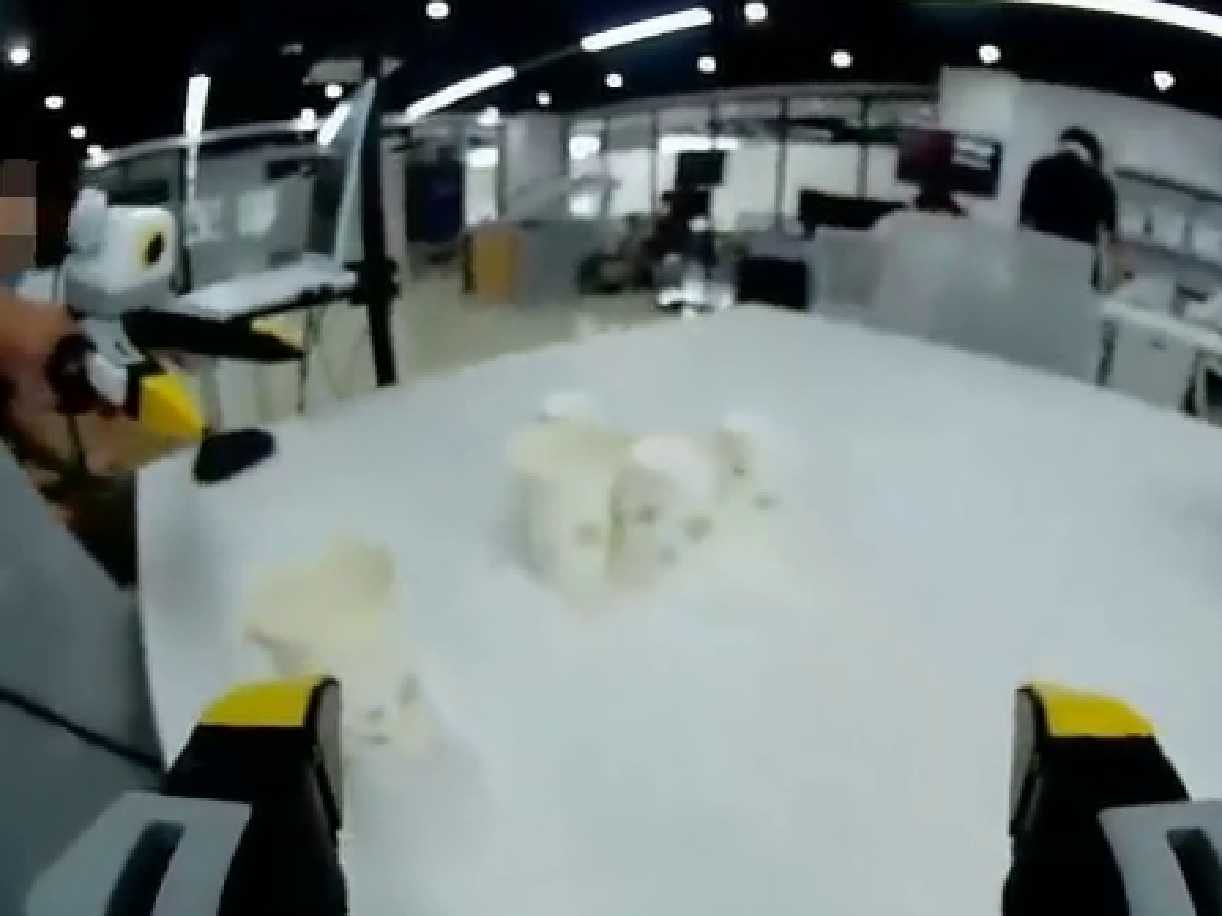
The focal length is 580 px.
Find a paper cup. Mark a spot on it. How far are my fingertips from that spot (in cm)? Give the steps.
Where the fingertips would meet: pixel (721, 671), depth ≈ 12.8 cm
Paper cup: pixel (662, 507), depth ≈ 32.2 cm
Ahead = object depth - fingertip depth = 32.2 - 12.8 = 19.4 cm
Right of the fingertips ≈ -1.7 cm
Down from the fingertips ≈ -1.5 cm
Total distance = √(ahead² + right² + down²) = √(19.4² + (-1.7)² + (-1.5)²) = 19.5 cm
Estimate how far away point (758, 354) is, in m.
0.89
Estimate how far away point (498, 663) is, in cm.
28.3
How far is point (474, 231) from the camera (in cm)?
528.3
